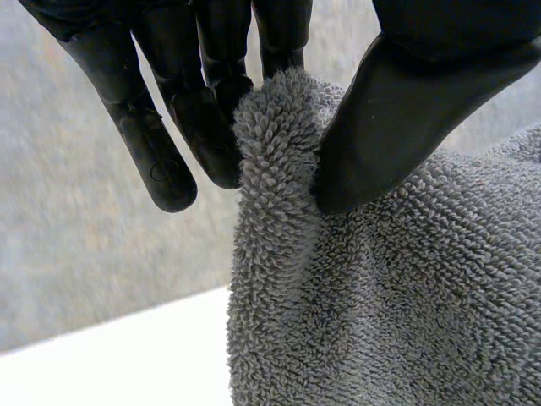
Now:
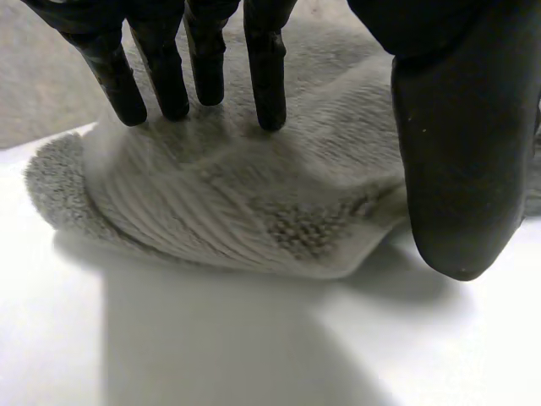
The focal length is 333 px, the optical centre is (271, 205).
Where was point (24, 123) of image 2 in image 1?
[91, 310]
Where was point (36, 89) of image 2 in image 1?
[110, 281]
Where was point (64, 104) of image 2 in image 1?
[130, 293]
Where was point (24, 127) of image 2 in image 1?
[90, 313]
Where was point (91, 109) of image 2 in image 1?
[151, 297]
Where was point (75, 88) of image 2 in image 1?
[142, 280]
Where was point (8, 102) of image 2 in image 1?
[84, 293]
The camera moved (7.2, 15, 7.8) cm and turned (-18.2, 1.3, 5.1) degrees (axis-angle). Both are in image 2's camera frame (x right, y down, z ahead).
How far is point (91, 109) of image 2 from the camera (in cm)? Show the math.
Same point in image 1: (151, 297)
Lens distortion: small
With the camera's turn undone = (151, 297) rotated by (18.2, -1.3, -5.1) degrees = (151, 200)
Parallax in y = 200 - 109 = 91 px
Pixels from centre = 200 - 205 = -5 px
Depth = (focal length * move down - pixels from centre * move ahead) / parallax = (333 * 15 - (-5) * 7.8) / 91 = (4995 - (-39)) / 91 = 5034 / 91 = 55.3 cm
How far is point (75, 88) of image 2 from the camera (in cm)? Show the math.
Same point in image 1: (142, 280)
Lens distortion: small
With the camera's turn undone = (142, 280) rotated by (18.2, -1.3, -5.1) degrees = (139, 185)
Parallax in y = 185 - 88 = 97 px
Pixels from centre = 185 - 205 = -20 px
Depth = (focal length * move down - pixels from centre * move ahead) / parallax = (333 * 15 - (-20) * 7.8) / 97 = (4995 - (-156)) / 97 = 5151 / 97 = 53.1 cm
